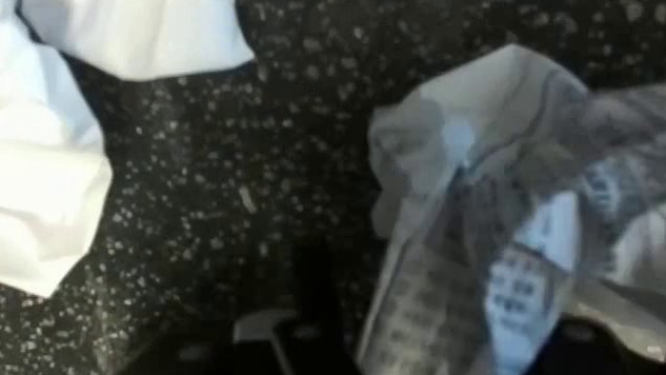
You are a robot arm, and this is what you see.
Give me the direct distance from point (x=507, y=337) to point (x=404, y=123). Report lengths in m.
0.050m
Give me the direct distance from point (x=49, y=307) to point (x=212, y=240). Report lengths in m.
0.053m
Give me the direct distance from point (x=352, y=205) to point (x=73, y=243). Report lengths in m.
0.062m
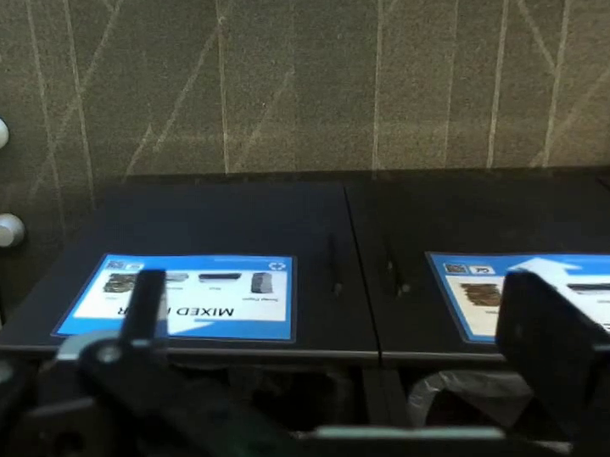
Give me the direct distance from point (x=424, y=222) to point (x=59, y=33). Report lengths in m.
0.806m
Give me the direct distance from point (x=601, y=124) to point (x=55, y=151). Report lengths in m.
1.113m
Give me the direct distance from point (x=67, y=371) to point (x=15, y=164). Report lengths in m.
1.357m
